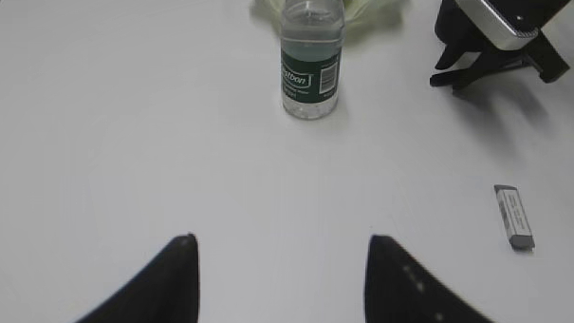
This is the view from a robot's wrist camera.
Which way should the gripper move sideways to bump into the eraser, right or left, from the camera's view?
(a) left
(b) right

b

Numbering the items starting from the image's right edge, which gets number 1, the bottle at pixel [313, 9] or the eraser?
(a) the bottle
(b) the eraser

b

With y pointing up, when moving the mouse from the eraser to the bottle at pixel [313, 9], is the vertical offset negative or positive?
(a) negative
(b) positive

b

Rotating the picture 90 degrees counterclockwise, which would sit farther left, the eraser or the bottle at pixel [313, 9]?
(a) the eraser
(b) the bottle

b

